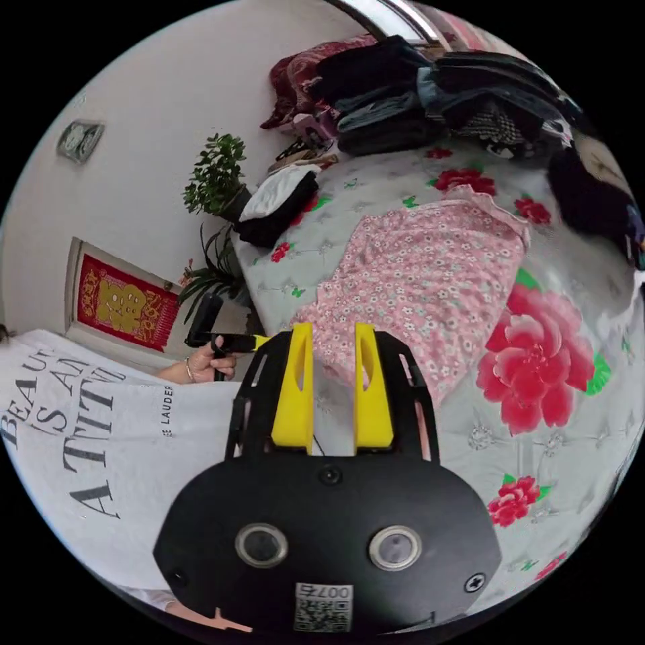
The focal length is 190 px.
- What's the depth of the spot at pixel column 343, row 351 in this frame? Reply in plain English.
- The spot at pixel column 343, row 351 sits about 306 mm away.
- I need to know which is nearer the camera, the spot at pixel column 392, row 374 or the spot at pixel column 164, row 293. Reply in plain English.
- The spot at pixel column 392, row 374 is closest.
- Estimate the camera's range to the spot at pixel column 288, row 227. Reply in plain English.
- It's about 570 mm away.
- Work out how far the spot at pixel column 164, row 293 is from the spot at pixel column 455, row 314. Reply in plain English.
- Straight line: 1618 mm.
